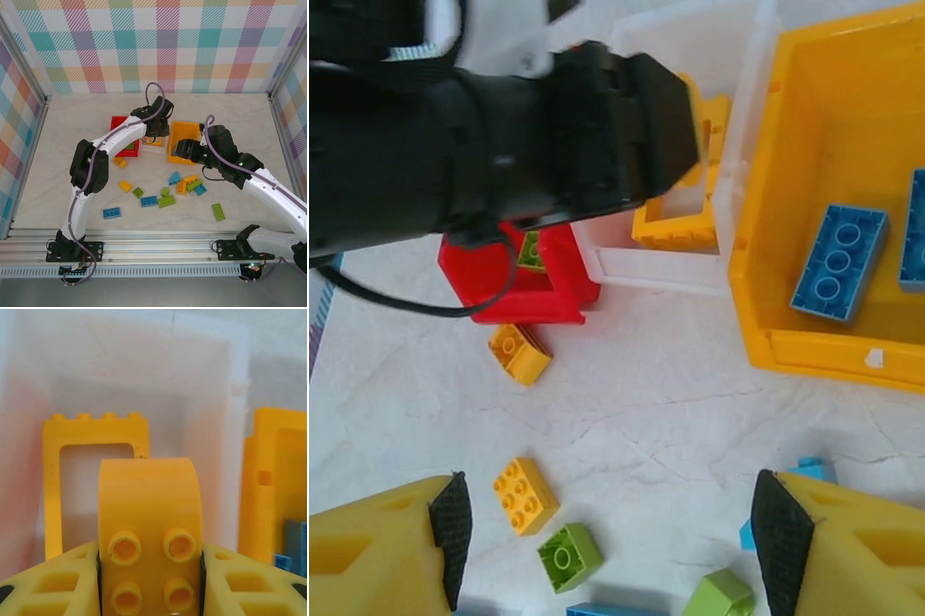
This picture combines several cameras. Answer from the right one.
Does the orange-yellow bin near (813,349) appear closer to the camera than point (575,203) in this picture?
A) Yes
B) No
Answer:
B)
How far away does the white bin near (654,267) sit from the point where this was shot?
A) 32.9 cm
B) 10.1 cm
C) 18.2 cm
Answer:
A)
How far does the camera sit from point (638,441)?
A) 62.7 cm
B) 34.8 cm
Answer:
B)
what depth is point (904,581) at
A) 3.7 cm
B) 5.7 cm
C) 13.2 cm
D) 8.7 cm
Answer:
B)
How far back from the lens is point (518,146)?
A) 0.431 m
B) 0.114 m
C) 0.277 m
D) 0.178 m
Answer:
D)
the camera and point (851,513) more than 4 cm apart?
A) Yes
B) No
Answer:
A)
